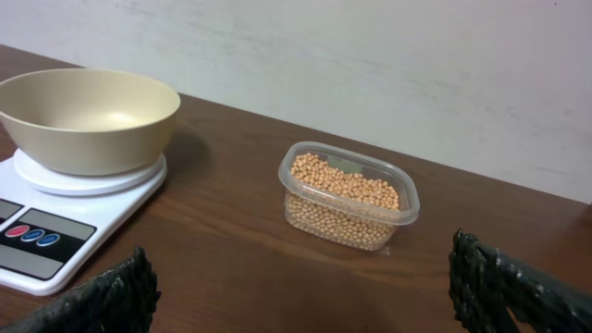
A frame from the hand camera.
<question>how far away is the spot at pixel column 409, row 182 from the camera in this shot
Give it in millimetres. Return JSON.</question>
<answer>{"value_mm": 368}</answer>
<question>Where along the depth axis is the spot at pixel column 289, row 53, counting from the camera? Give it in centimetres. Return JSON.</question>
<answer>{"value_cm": 55.2}</answer>
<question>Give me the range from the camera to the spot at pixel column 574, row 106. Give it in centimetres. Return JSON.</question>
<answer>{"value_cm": 52.0}</answer>
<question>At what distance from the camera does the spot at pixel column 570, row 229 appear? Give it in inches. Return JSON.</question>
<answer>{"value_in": 19.9}</answer>
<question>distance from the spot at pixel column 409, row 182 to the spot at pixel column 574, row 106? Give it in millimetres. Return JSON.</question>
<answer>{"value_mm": 401}</answer>
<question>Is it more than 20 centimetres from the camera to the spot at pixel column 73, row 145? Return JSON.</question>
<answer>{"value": true}</answer>
